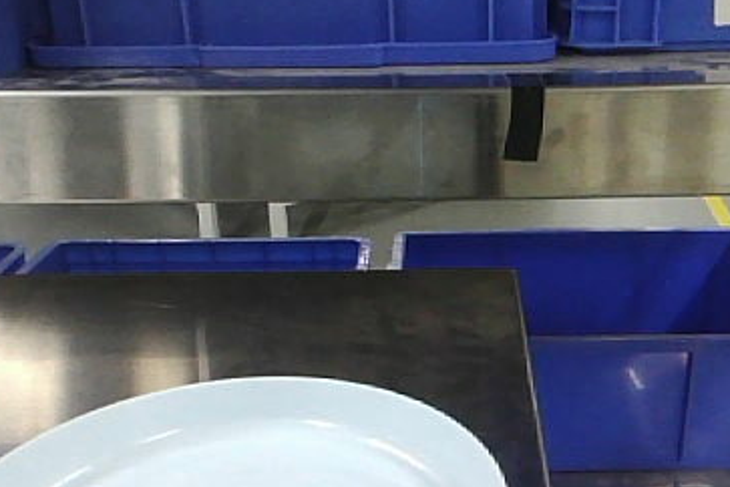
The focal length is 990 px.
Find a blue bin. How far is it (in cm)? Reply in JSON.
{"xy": [678, 341], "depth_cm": 107.6}
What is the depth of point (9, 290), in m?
0.570
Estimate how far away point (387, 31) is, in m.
0.659
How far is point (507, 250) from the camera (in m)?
1.247
